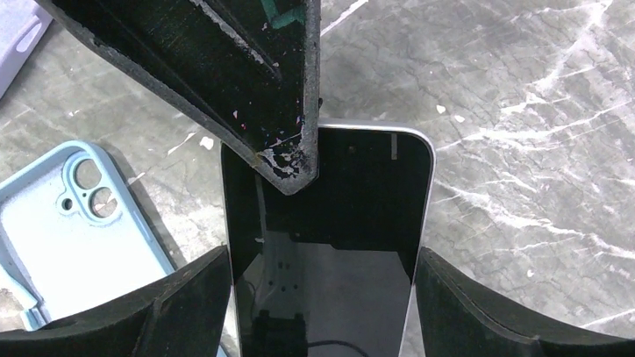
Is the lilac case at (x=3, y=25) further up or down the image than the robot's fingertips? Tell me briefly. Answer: The lilac case at (x=3, y=25) is further up in the image.
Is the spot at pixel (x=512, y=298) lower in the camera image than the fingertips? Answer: Yes.
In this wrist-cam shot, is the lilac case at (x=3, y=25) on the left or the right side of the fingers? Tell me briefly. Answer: Left, judging by the image.
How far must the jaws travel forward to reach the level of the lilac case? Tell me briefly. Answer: That'd be 12.1 centimeters.
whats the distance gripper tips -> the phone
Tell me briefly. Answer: It measures 0.8 centimeters.
